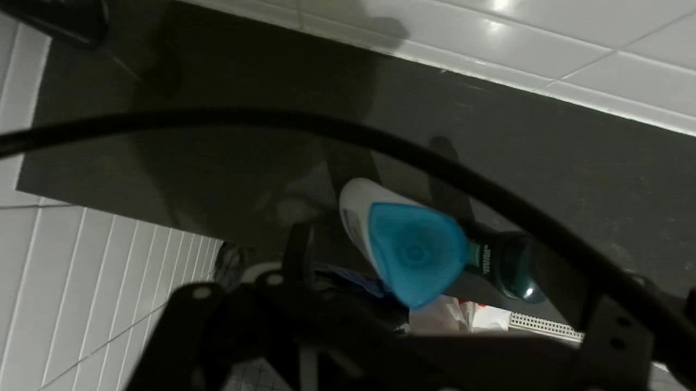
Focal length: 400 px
Question: Give me the range from the camera to the point at (17, 164). Measure in m.
Answer: 0.365

Question: Could you check which is nearer to the camera, the point at (86, 33) or the blue cap seen at (416, 252)?
Answer: blue cap seen at (416, 252)

Question: Which of the point at (387, 243) and the point at (408, 52) is at the greater distance from the camera?
Answer: point at (408, 52)

Question: the depth at the point at (549, 316), in m?
Answer: 0.403

Question: Taking depth into account, what's the distance between the blue cap seen at (416, 252) and the point at (549, 316), in m?
Answer: 0.310

Question: Distance, the point at (408, 52) to the point at (154, 125), in m?
Answer: 0.245

Question: distance camera the point at (154, 125)
Measure in m.
Answer: 0.371

